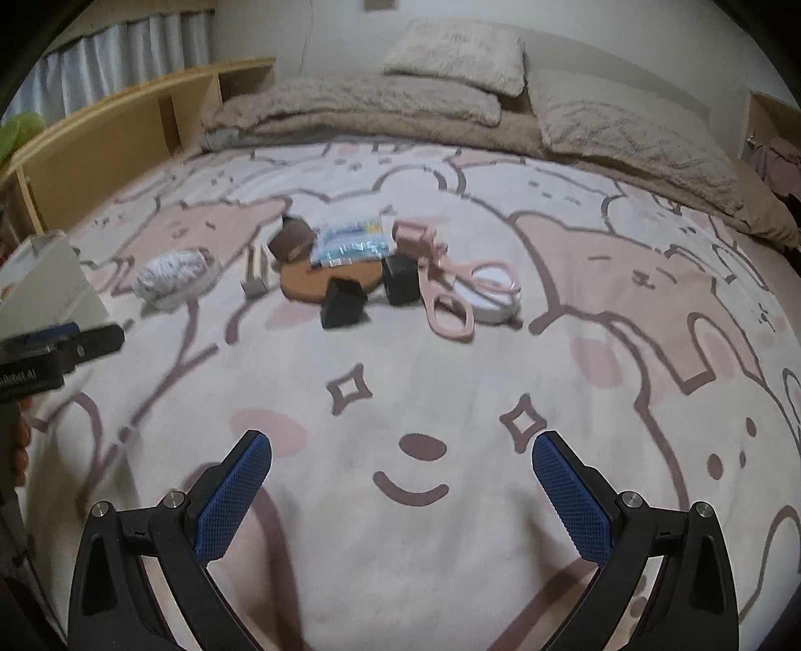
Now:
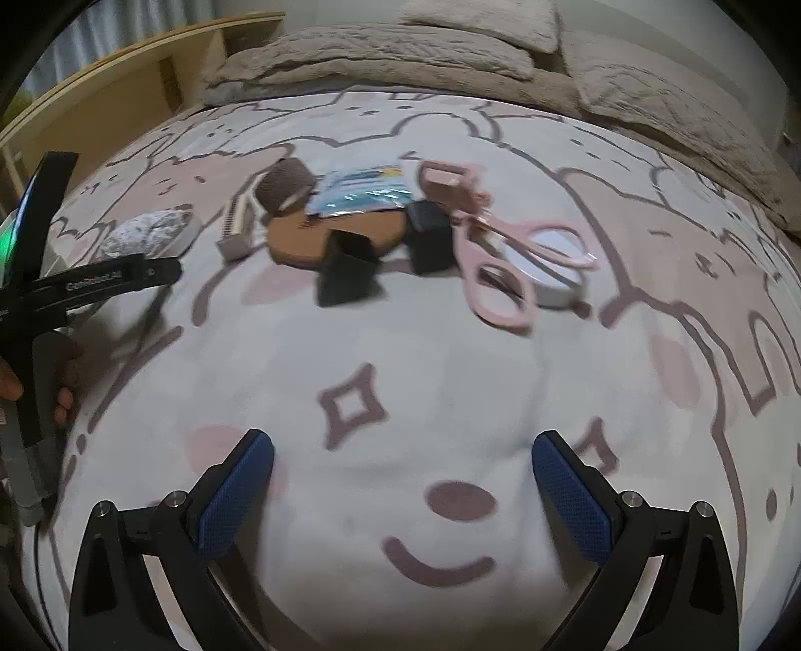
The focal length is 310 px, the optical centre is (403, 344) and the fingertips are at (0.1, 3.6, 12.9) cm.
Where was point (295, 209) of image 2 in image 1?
[301, 258]
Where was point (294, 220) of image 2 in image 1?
[301, 267]
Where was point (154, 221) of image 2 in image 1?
[182, 259]
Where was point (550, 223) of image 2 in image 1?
[488, 261]
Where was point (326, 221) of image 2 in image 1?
[326, 269]
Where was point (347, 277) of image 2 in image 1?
[344, 309]
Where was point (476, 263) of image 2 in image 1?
[434, 295]
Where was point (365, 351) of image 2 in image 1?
[357, 356]
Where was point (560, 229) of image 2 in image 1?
[496, 266]
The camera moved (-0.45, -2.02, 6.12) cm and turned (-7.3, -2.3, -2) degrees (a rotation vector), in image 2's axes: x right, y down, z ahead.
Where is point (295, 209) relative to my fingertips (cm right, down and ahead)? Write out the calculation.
Match in image 1: (301, 258)
Lens distortion: too large to triangulate
Depth by eye: about 18.6 cm
Right of the camera: about -7.3 cm
Down from the camera: about -9.2 cm
From the fingertips = (right, down, depth) - fingertips = (-7.3, -9.2, 18.6) - (0.1, 3.6, 12.9) = (-7.4, -12.8, 5.7) cm
Would the fingertips close on that exact spot? no
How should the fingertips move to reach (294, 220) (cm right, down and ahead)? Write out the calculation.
Match in image 1: (301, 267)
Lens distortion: too large to triangulate
Depth by eye: about 18.0 cm
Right of the camera: about -7.1 cm
Down from the camera: about -8.1 cm
From the fingertips = (right, down, depth) - fingertips = (-7.1, -8.1, 18.0) - (0.1, 3.6, 12.9) = (-7.2, -11.7, 5.1) cm
Would the fingertips close on that exact spot? no
